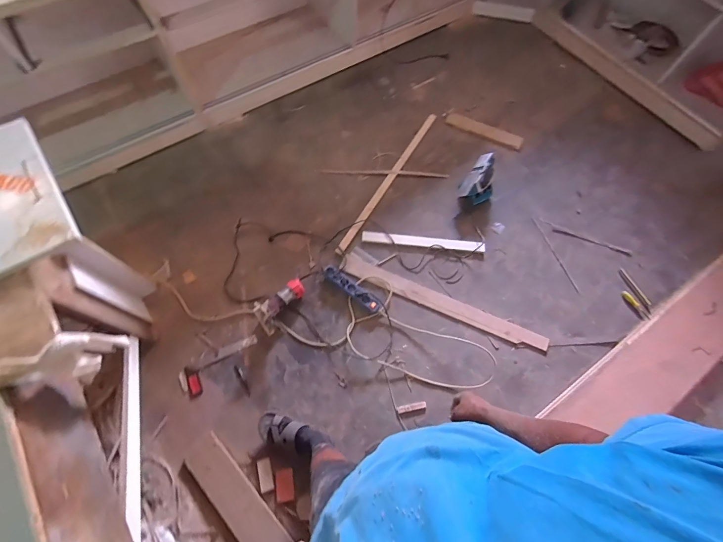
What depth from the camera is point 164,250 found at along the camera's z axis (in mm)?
1646

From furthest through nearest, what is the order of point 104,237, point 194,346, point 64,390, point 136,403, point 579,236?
point 579,236 → point 104,237 → point 194,346 → point 136,403 → point 64,390

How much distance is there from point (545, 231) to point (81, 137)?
2647 millimetres

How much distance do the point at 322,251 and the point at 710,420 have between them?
1890mm

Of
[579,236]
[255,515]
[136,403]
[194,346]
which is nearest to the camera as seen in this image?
[136,403]

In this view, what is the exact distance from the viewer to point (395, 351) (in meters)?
1.513

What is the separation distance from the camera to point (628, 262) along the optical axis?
180.3 centimetres

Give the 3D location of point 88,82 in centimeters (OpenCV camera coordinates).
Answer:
(-147.0, -101.4, 183.0)

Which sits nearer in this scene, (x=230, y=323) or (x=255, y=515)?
(x=255, y=515)

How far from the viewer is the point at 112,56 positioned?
1.827 m

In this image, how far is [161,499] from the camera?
1.253 m

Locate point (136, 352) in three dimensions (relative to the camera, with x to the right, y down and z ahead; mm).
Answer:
(-859, 310, 1296)

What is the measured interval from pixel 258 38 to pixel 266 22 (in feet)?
0.360

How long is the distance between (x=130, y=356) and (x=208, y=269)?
0.517 metres

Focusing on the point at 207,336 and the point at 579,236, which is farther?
the point at 579,236

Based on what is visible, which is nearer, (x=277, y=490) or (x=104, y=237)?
(x=277, y=490)

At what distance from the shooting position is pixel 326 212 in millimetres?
1704

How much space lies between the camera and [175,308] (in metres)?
1.538

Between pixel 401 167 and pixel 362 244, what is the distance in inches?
22.11

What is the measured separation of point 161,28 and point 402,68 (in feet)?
4.430

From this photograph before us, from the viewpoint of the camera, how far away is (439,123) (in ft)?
6.501

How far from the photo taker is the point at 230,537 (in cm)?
122.5

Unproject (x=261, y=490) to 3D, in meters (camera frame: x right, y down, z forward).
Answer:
(-0.375, 0.827, 1.278)
